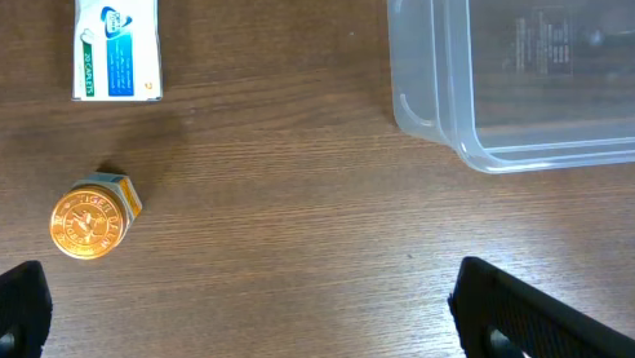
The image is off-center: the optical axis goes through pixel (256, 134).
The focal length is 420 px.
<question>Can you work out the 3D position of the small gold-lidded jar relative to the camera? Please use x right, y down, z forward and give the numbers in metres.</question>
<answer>(-0.084, 0.040, 0.221)</answer>
